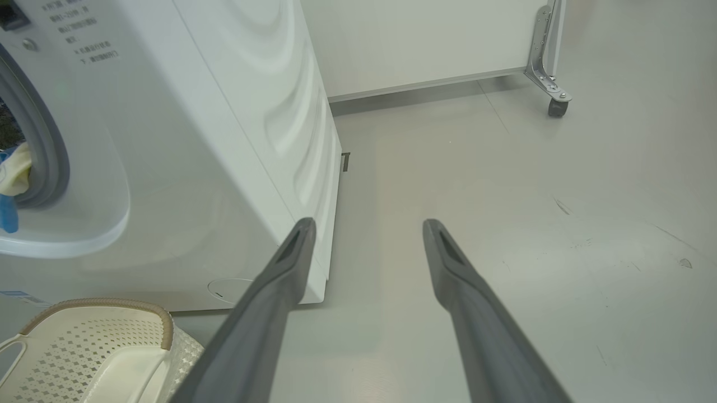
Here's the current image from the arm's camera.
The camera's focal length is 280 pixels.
Please report the distance between the lens and the spot at (450, 106). Round it. Spell it out. eighty-six centimetres
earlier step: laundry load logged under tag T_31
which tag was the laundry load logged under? T_31
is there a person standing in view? no, nobody's there
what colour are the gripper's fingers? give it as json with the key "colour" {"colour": "grey"}
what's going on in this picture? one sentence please a gripper's two grey fingers point out over a pale floor, with a white front-loading washing machine and a cream basket on the left and a white panel on a wheeled stand at the back.
From the camera's viewpoint, is the spot at (313, 300) closer in than the castor at (557, 106)? yes
